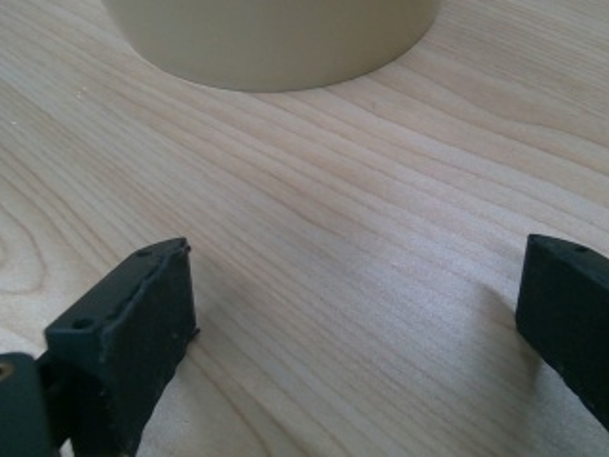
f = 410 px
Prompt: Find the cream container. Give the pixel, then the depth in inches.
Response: (271, 37), 4.8 in

